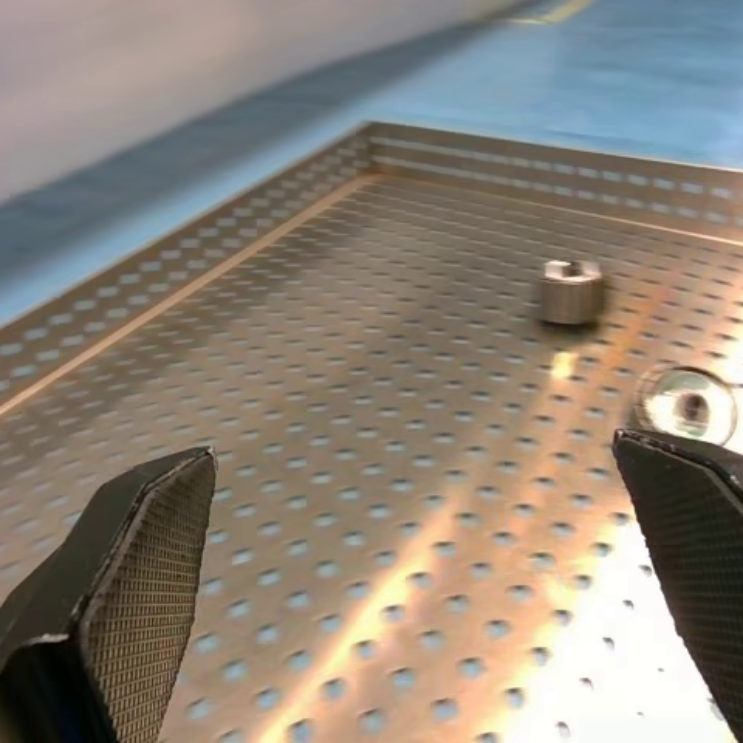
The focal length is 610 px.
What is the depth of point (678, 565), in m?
0.09
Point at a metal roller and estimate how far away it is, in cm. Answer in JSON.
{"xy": [570, 287], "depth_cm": 30.5}
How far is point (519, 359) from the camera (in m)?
0.30
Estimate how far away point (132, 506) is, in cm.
7.7
